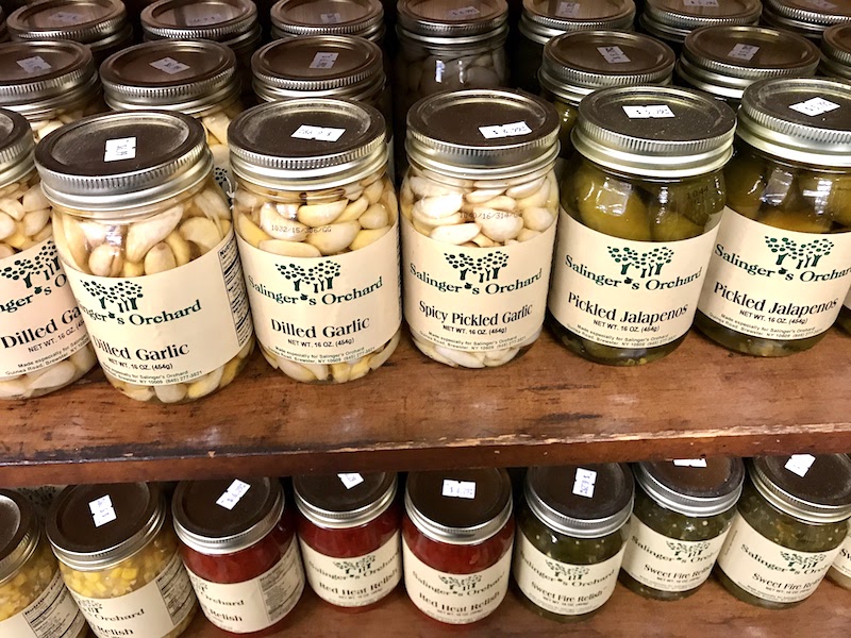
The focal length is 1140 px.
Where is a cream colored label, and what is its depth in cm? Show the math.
Position in the image: (167, 319)
Opposite edges: (88, 332), (246, 304)
Span in pixels = √((246 − 88)² + (332 − 304)²) = 160 px
Real span ≈ 7.6 cm
Distance from the camera = focal length × real span / span in pixels = 1140 × 7.6 / 160 = 54.1 cm
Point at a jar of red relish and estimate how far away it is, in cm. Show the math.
Position in the image: (457, 542)
Opposite edges: (454, 623), (461, 470)
Span in pixels = √((461 − 454)² + (623 − 470)²) = 153 px
Real span ≈ 9.7 cm
Distance from the camera = focal length × real span / span in pixels = 1140 × 9.7 / 153 = 72.3 cm
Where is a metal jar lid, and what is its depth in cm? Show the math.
Position in the image: (122, 160)
Opposite edges: (39, 172), (207, 149)
Span in pixels = √((207 − 39)² + (172 − 149)²) = 170 px
Real span ≈ 7.6 cm
Distance from the camera = focal length × real span / span in pixels = 1140 × 7.6 / 170 = 51.0 cm
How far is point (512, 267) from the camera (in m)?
0.553
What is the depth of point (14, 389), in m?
0.578
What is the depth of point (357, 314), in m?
0.560
